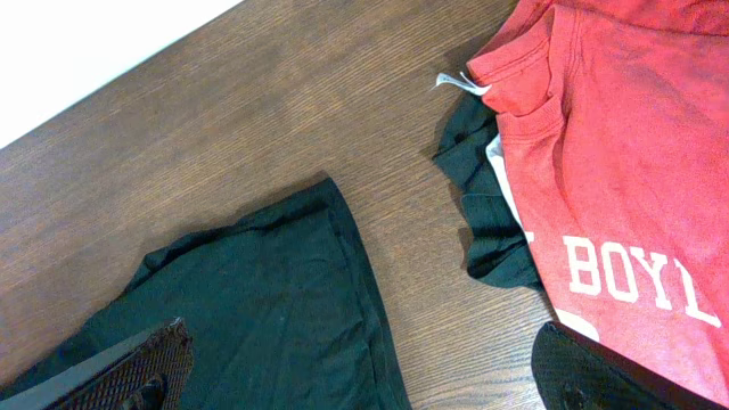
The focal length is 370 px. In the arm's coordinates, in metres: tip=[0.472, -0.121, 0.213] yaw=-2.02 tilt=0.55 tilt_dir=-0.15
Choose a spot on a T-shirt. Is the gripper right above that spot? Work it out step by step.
T-shirt: at (606, 96)
Where the gripper would land: (409, 272)
Gap right in the image ≈ 0.146 m
Gap up in the image ≈ 0.133 m
Image right, in the arm's axes = (cos(yaw), sin(yaw)) = (cos(-2.02), sin(-2.02)) = (-0.434, -0.901)
Image up, in the arm's axes = (-sin(yaw), cos(yaw)) = (0.901, -0.434)
Move = gap right × image right + gap up × image up = 0.146 × (-0.434, -0.901) + 0.133 × (0.901, -0.434) = (0.056, -0.189) m
New position = tip + move = (0.472, -0.121) + (0.056, -0.189) = (0.528, -0.310) m
Distance to move = √(0.056² + (-0.189)²) = 0.197 m
Lined up (within 0.02 m)? 0.197 ≥ 0.02, so no
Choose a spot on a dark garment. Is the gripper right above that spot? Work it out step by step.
Dark garment: at (499, 263)
Where the gripper would land: (409, 272)
Gap right in the image ≈ 0.071 m
Gap up in the image ≈ 0.010 m
Image right, in the arm's axes = (cos(yaw), sin(yaw)) = (cos(-2.02), sin(-2.02)) = (-0.434, -0.901)
Image up, in the arm's axes = (-sin(yaw), cos(yaw)) = (0.901, -0.434)
Move = gap right × image right + gap up × image up = 0.071 × (-0.434, -0.901) + 0.010 × (0.901, -0.434) = (-0.022, -0.068) m
New position = tip + move = (0.472, -0.121) + (-0.022, -0.068) = (0.450, -0.189) m
Distance to move = √((-0.022)² + (-0.068)²) = 0.071 m
Lined up (within 0.02 m)? 0.071 ≥ 0.02, so no
